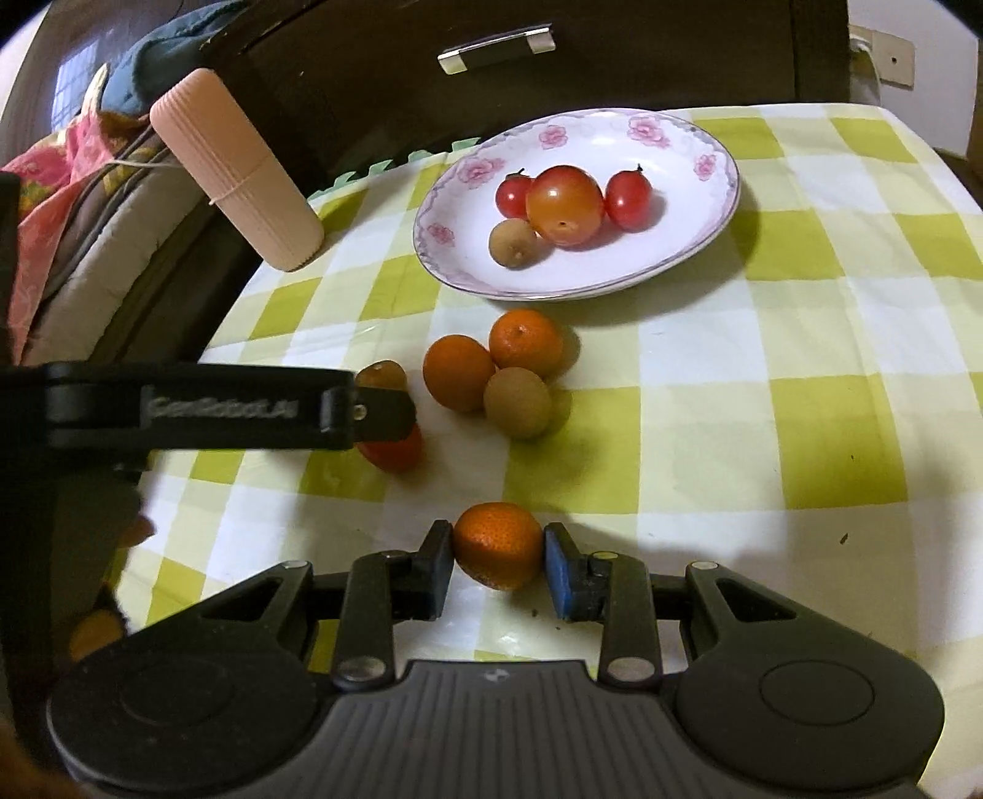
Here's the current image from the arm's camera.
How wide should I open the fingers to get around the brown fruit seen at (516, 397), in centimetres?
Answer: about 2.7 centimetres
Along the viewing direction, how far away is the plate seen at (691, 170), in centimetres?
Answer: about 21.3 centimetres
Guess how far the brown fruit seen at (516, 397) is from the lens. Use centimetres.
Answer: about 17.7 centimetres
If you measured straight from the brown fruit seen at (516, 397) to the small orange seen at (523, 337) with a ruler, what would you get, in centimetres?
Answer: about 3.0 centimetres
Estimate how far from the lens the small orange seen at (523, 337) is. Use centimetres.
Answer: about 19.0 centimetres
